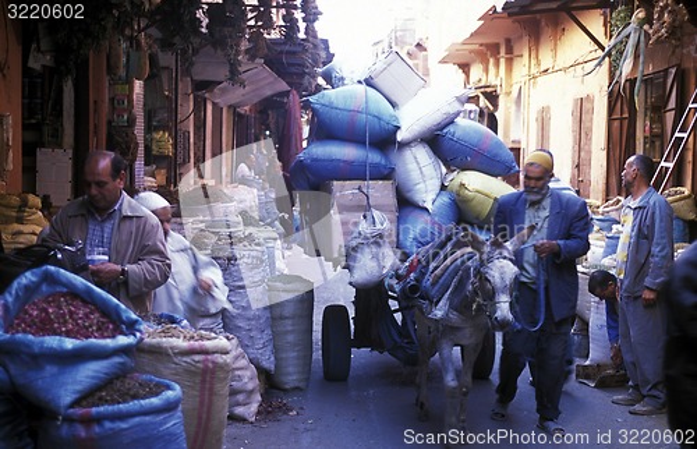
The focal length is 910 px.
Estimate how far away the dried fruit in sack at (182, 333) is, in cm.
465.2
